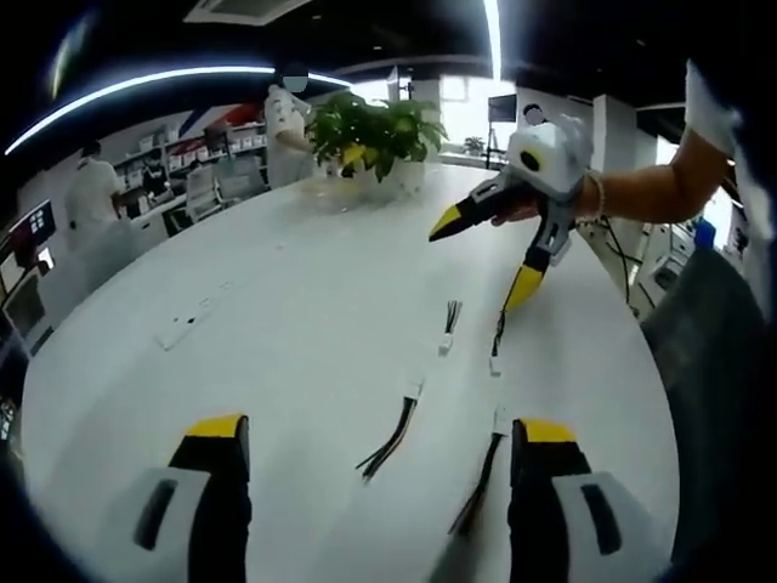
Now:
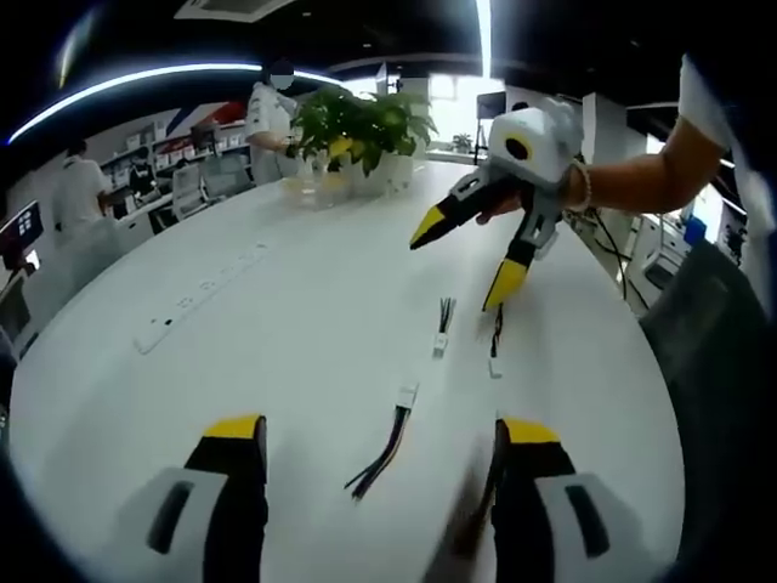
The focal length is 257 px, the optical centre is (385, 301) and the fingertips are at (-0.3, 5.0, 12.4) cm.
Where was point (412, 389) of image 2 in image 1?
[418, 383]
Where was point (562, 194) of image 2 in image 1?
[575, 204]
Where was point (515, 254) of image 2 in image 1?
[532, 261]
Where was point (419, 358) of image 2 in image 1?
[425, 356]
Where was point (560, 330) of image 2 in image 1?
[570, 333]
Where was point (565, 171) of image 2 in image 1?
[576, 183]
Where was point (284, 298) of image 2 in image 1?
[303, 298]
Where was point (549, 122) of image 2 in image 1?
[560, 136]
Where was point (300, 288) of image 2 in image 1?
[318, 289]
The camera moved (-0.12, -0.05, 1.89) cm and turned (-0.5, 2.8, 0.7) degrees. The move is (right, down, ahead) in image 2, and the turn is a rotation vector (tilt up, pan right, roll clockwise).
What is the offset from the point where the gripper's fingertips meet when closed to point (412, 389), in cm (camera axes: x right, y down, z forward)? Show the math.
In image 1: (418, 383)
Lens distortion: small
With the camera's turn undone = (418, 383) rotated by (0.5, -2.8, -0.7) degrees = (406, 380)
Disparity in y = 380 - 389 = -9 px, too small to triangulate
Depth by eye ≈ 17.8 cm
Right of the camera ≈ 1.9 cm
Down from the camera ≈ 6.3 cm
Offset = (right, down, depth) - fingertips = (1.9, 6.3, 17.8) - (-0.3, 5.0, 12.4) = (2.2, 1.3, 5.4) cm
Between the fingers? no
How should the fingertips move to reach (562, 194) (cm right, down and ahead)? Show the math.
In image 1: (575, 204)
Lens distortion: too large to triangulate
Depth by eye ≈ 18.9 cm
Right of the camera ≈ 17.1 cm
Down from the camera ≈ -10.3 cm
Offset = (right, down, depth) - fingertips = (17.1, -10.3, 18.9) - (-0.3, 5.0, 12.4) = (17.4, -15.3, 6.5) cm
Between the fingers? no
